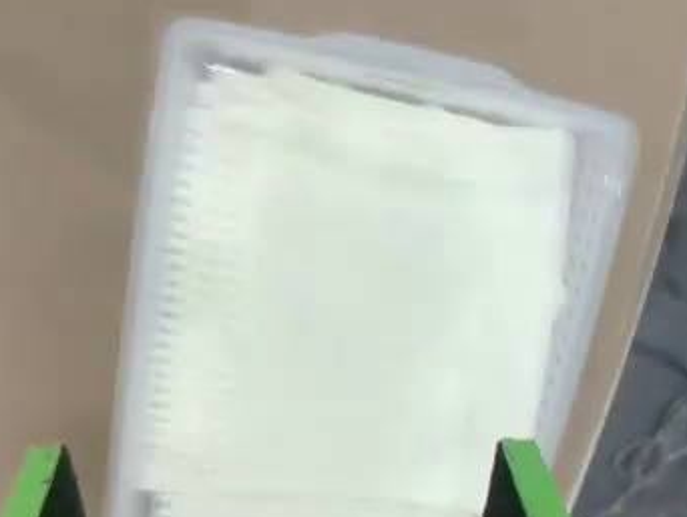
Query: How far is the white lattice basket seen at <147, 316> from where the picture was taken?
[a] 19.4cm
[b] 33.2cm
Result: b
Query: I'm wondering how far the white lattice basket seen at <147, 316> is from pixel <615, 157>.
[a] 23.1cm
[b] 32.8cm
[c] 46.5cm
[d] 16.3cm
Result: a
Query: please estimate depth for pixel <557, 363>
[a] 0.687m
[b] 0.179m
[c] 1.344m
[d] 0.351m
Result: d
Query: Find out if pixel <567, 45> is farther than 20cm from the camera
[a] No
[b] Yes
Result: b
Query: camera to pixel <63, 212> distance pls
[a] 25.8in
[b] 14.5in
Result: b
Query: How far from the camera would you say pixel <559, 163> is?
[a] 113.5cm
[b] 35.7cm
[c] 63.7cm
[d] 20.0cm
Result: b
